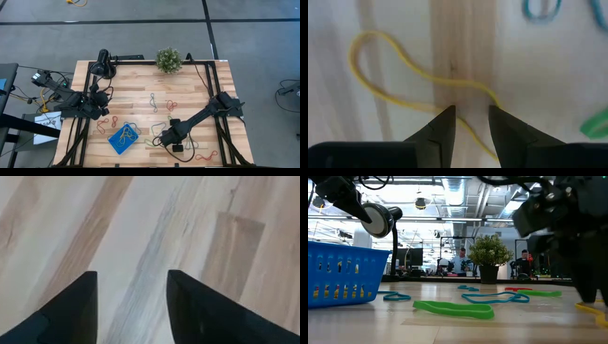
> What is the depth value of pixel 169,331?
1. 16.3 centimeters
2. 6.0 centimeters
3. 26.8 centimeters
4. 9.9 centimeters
3. 26.8 centimeters
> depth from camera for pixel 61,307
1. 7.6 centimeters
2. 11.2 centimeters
1. 7.6 centimeters
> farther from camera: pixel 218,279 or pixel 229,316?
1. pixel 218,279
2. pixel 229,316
1. pixel 218,279
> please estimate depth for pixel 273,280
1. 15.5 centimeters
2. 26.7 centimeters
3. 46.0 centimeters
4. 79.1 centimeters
2. 26.7 centimeters
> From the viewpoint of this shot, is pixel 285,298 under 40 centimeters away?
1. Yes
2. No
1. Yes
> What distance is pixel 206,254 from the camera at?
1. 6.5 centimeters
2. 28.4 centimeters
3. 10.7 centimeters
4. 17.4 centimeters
2. 28.4 centimeters
